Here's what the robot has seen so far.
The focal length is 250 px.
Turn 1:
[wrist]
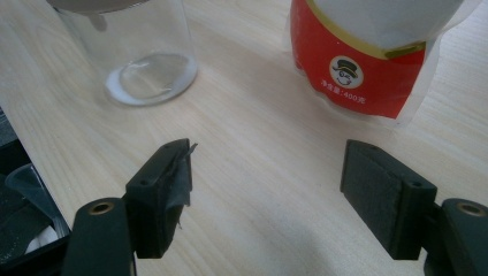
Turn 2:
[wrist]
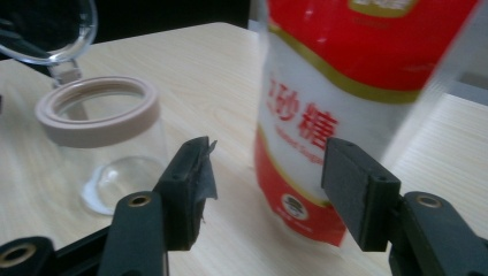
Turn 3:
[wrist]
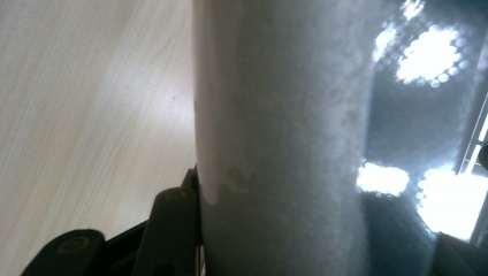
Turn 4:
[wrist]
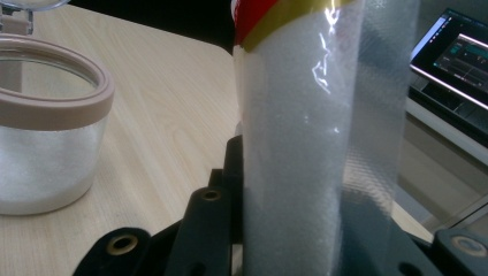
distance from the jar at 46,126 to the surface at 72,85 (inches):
2.0
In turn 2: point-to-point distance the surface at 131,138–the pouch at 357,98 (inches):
5.4
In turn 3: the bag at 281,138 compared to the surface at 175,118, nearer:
bag at 281,138
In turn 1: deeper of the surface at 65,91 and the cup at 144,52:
surface at 65,91
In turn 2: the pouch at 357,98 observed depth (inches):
4.7
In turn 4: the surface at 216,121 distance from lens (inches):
14.9
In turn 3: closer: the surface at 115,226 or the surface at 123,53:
surface at 123,53
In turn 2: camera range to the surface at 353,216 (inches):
3.1
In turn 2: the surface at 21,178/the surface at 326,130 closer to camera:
surface at 326,130
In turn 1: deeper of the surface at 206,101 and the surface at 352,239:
surface at 206,101
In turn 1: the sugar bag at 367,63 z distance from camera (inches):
5.4
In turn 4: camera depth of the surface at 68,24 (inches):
15.9
